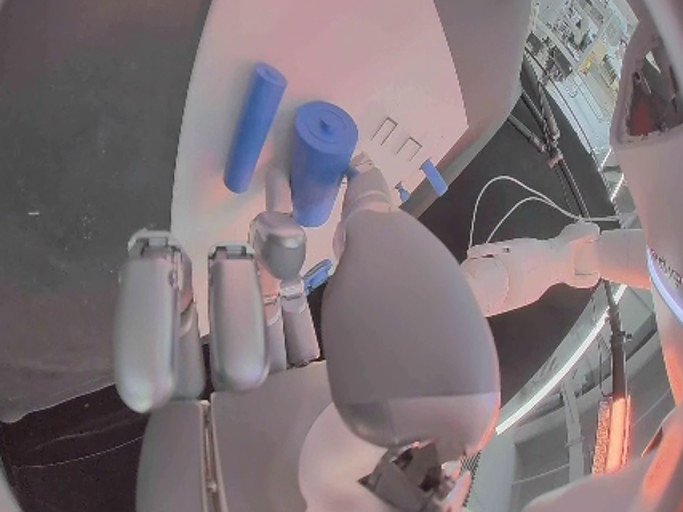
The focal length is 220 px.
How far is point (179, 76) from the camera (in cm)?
6.3
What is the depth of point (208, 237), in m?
0.140
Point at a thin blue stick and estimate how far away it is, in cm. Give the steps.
Pixel: (255, 125)
Opposite edges: (231, 191), (273, 67)
Span in the image = sqrt((273 - 231)**2 + (191 - 67)**2) = 131 px
Actual span ~ 5.3 cm
Distance from the camera = focal length * actual span / span in the image = 220 * 5.3 / 131 = 8.9 cm
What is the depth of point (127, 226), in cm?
9.1
